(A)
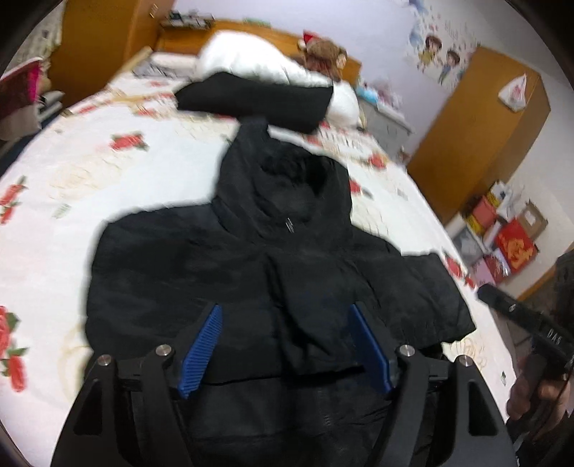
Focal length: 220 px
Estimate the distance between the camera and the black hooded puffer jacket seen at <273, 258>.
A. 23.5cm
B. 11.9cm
A
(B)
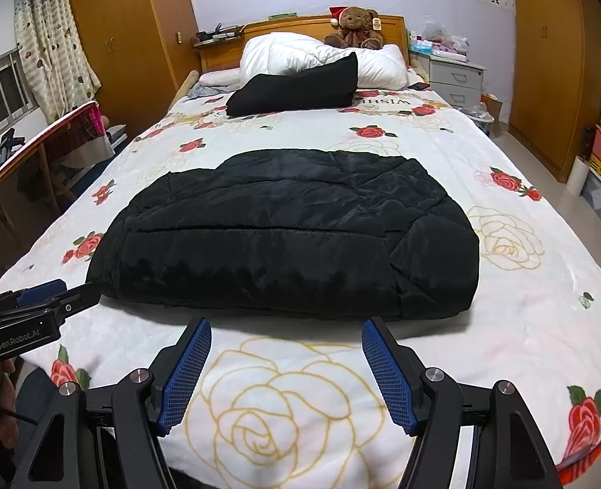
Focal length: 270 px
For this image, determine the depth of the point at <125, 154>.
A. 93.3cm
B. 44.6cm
A
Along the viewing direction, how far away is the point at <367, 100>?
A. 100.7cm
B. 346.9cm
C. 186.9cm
A
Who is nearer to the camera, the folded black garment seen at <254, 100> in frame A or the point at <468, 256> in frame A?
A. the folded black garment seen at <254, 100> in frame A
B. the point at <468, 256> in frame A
A
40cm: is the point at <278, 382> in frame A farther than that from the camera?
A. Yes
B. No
B
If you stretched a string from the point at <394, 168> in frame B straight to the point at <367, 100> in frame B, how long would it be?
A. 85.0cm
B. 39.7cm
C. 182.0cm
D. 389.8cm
A
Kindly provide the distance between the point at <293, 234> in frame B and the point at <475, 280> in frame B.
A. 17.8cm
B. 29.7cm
A
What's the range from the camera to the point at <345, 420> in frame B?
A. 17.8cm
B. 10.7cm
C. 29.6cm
A
